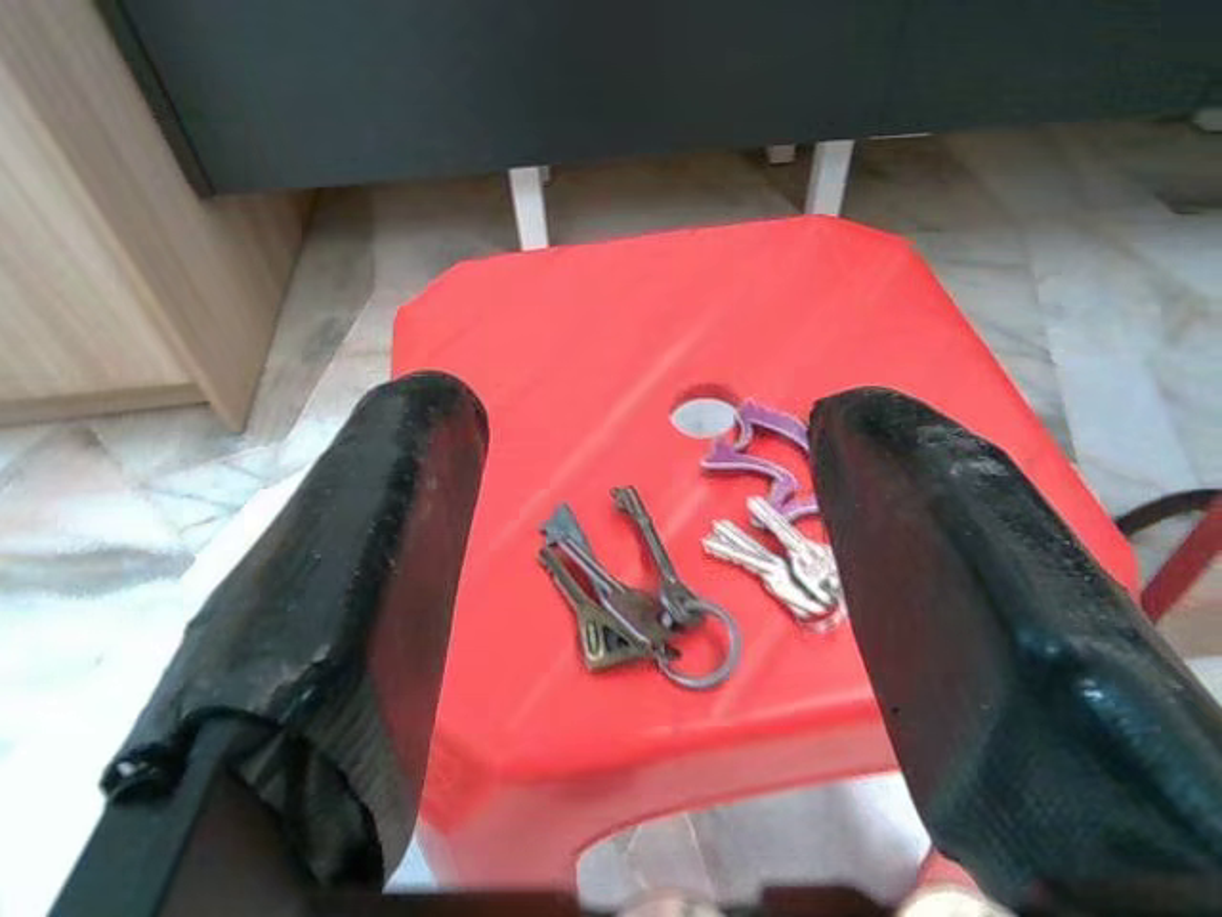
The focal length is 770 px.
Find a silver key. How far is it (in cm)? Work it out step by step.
Position in the image: (732, 545)
Edge pixels: (713, 531), (825, 614)
Size in pixels = sqrt((825 - 713)^2 + (614 - 531)^2) = 139 px
Physical size ≈ 4.5 cm
Depth = focal length * physical size / size in pixels = 770 * 4.5 / 139 = 24.9 cm
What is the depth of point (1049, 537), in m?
0.064
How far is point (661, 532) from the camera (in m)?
0.264
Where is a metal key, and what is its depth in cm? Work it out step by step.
Position in the image: (812, 562)
Edge pixels: (774, 509), (837, 600)
Size in pixels = sqrt((837 - 774)^2 + (600 - 509)^2) = 111 px
Physical size ≈ 3.6 cm
Depth = focal length * physical size / size in pixels = 770 * 3.6 / 111 = 25.0 cm
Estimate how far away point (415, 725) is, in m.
0.071
